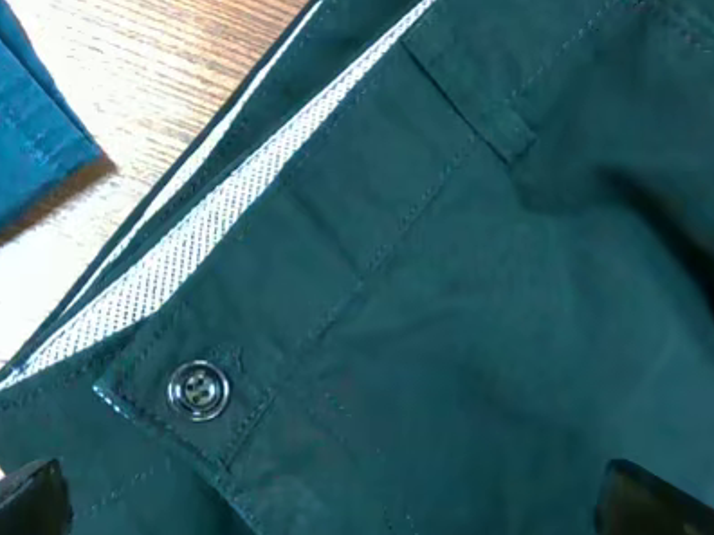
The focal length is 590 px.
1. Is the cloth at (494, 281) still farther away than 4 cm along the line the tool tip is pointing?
yes
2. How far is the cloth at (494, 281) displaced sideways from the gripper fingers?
0.048 m to the right
